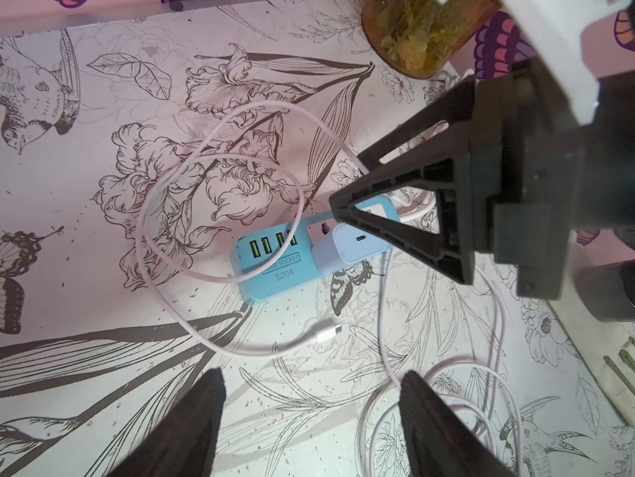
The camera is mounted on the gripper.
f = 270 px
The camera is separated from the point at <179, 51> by 0.261 metres.
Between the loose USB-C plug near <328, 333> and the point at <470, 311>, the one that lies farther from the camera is the point at <470, 311>.
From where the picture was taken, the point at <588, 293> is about 0.362 metres away.
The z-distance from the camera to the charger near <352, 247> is 0.185 metres.
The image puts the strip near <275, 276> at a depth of 0.203 metres.
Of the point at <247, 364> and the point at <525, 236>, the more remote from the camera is the point at <247, 364>.
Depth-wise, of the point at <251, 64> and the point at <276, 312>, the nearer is the point at <276, 312>.
